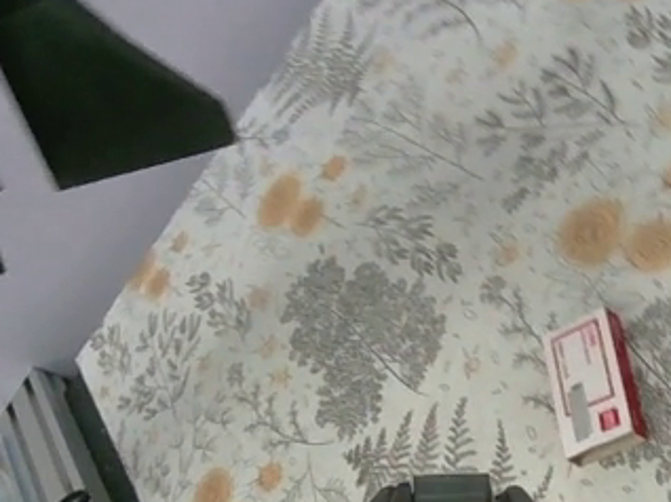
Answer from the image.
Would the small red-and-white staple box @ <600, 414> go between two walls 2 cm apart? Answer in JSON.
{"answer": false}
